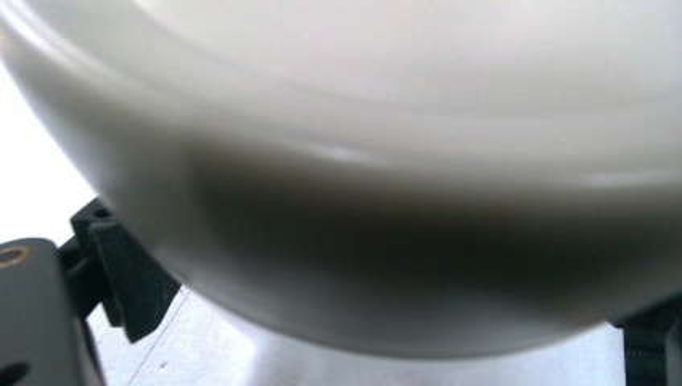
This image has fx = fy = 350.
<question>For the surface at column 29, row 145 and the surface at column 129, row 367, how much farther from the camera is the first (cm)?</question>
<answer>Roughly 5.3 cm farther from the camera.</answer>
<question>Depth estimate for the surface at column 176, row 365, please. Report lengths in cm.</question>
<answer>Estimated at 14.7 cm.</answer>
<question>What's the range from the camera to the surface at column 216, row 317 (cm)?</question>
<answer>The surface at column 216, row 317 sits about 15.9 cm away.</answer>
